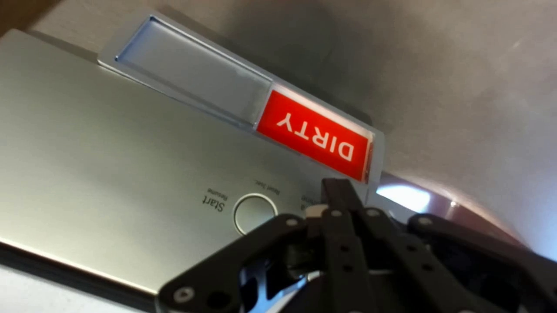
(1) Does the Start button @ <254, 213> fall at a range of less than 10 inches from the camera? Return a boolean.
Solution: true
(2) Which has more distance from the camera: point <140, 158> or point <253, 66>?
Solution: point <253, 66>
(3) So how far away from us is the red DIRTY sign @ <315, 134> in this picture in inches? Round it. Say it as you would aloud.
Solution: eight inches
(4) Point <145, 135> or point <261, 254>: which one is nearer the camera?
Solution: point <261, 254>
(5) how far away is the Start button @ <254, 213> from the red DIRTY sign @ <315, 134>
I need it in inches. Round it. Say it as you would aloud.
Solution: three inches
